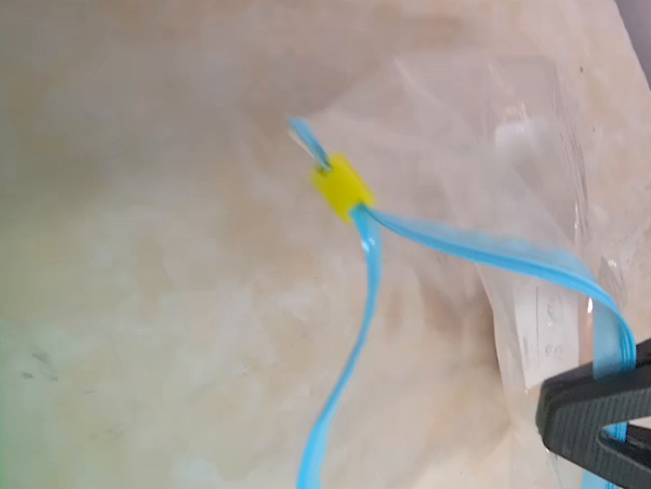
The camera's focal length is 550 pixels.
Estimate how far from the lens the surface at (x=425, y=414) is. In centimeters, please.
32.6cm
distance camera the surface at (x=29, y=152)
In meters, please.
0.281m
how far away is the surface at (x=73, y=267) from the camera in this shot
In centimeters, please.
27.7cm
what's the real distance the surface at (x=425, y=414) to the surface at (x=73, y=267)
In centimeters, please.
19.4cm
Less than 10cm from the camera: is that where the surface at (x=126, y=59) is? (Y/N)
N
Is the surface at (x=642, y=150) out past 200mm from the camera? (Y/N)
Y
